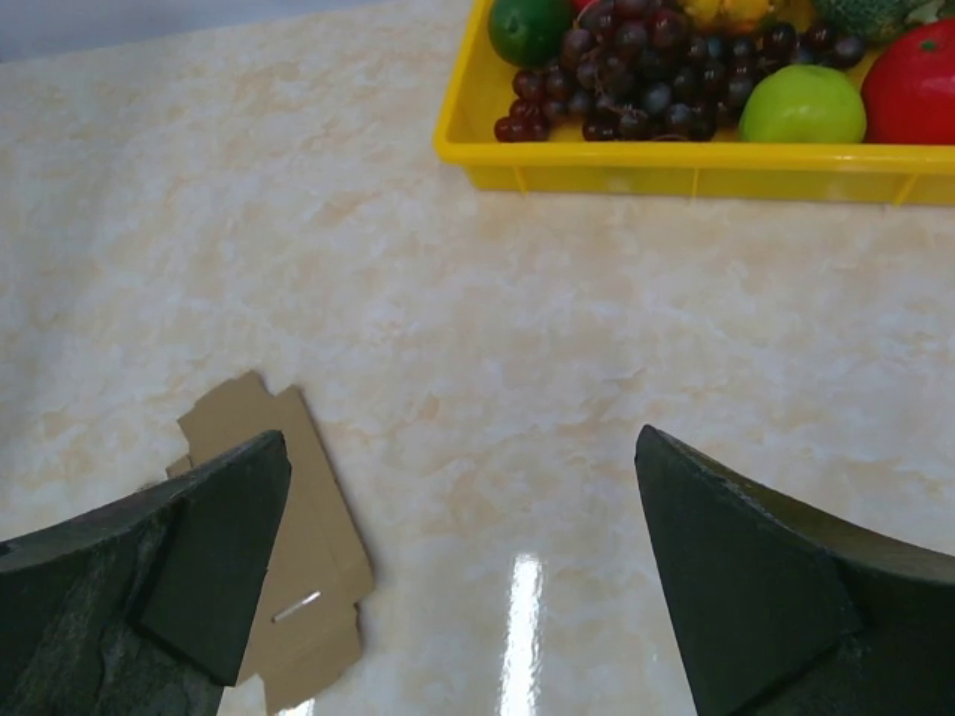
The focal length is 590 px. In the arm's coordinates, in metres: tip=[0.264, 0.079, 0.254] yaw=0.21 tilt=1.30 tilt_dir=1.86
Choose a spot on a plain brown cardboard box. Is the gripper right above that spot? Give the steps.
Plain brown cardboard box: at (300, 649)
Going straight down, the gripper lands at: (572, 548)
Error right in the picture ≈ -0.184 m
Error up in the picture ≈ -0.060 m
Picture right, in the arm's axes = (cos(yaw), sin(yaw)) = (cos(0.21), sin(0.21)) = (0.978, 0.208)
Picture up, in the arm's axes = (-sin(yaw), cos(yaw)) = (-0.208, 0.978)
Move = error right × picture right + error up × picture up = -0.184 × (0.978, 0.208) + (-0.060) × (-0.208, 0.978) = (-0.167, -0.097) m
New position = tip + move = (0.264, 0.079) + (-0.167, -0.097) = (0.097, -0.018) m
Distance to move = √((-0.167)² + (-0.097)²) = 0.193 m
Lined up (within 0.02 m)? 0.193 ≥ 0.02, so no
